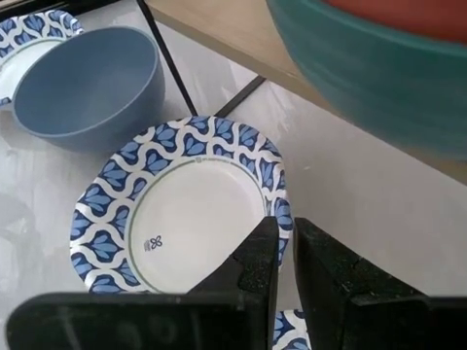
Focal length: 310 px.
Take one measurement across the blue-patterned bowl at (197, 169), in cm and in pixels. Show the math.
Actual span ≈ 17.5 cm
Edge pixels: (73, 222), (285, 189)
Apparent span = √((285 − 73)² + (222 − 189)²) = 215 px
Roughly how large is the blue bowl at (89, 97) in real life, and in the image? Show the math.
Actual span ≈ 15.6 cm
Edge pixels: (17, 89), (163, 89)
Apparent span = 163 − 17 = 146 px
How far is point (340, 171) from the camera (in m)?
0.298
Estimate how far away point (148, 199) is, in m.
0.304
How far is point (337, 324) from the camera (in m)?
0.065
